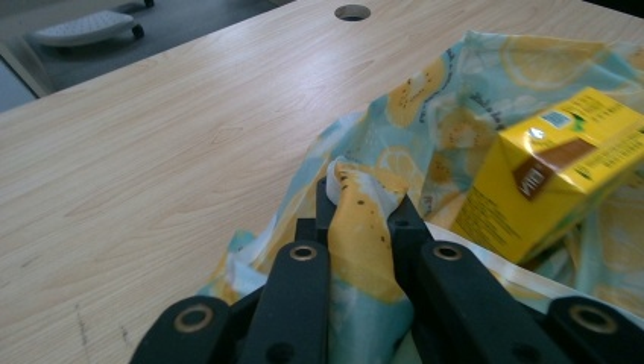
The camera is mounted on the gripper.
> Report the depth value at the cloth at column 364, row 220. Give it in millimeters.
Depth: 81 mm.
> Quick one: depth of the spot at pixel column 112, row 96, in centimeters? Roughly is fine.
35 cm, roughly.
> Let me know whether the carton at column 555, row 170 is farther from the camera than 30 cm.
No.
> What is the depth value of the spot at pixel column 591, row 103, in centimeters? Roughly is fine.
Roughly 15 cm.
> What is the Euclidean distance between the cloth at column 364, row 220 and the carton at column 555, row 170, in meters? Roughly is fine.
About 0.10 m apart.
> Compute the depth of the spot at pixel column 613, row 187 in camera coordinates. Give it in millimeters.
It's roughly 143 mm from the lens.
